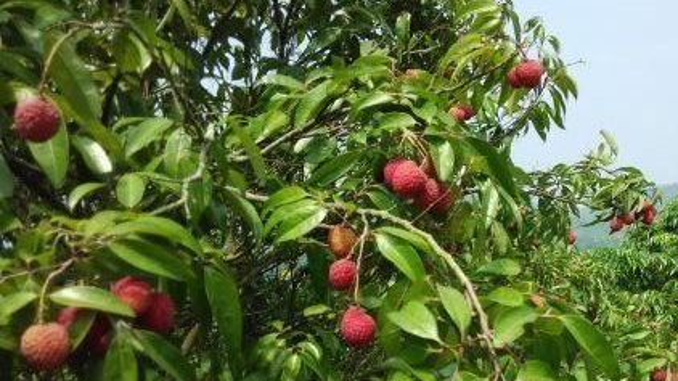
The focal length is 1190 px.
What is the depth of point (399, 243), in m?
0.992
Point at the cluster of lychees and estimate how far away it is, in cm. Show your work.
Position in the image: (98, 333)
Endpoints: (21, 352), (169, 298)
Apparent span = √((169 - 21)² + (352 - 298)²) = 158 px
True span ≈ 10.8 cm
Distance = focal length · true span / apparent span = 1190 · 10.8 / 158 = 81.3 cm
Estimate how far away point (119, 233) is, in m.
0.809
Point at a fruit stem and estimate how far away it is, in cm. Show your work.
Position in the image: (47, 286)
Endpoints: (36, 322), (71, 258)
Apparent span = √((71 - 36)² + (322 - 258)²) = 73 px
True span ≈ 4.8 cm
Distance = focal length · true span / apparent span = 1190 · 4.8 / 73 = 78.2 cm
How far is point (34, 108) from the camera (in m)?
0.849
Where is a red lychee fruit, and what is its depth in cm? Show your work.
Position in the image: (45, 346)
Endpoints: (21, 352), (69, 338)
Apparent span = √((69 - 21)² + (352 - 338)²) = 50 px
True span ≈ 3.2 cm
Distance = focal length · true span / apparent span = 1190 · 3.2 / 50 = 76.2 cm
